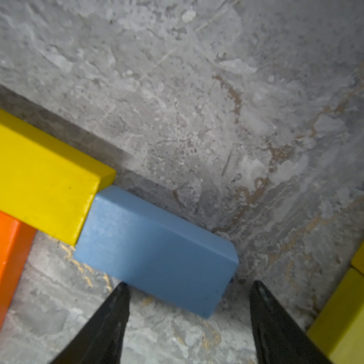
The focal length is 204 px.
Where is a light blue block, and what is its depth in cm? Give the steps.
Position in the image: (159, 252)
Endpoints: (86, 218), (226, 286)
Span in the image = sqrt((226 - 86)^2 + (286 - 218)^2) = 156 px
Real span: about 6.0 cm
Distance from the camera = focal length * real span / span in the image = 204 * 6.0 / 156 = 7.8 cm
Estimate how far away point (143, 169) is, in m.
0.090
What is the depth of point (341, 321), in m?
0.087
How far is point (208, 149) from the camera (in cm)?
8.9
